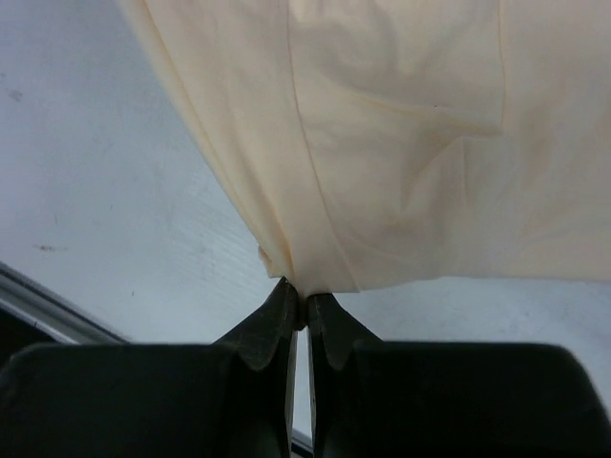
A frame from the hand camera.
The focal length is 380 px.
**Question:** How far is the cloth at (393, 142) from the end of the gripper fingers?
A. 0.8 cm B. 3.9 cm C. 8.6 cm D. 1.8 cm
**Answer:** C. 8.6 cm

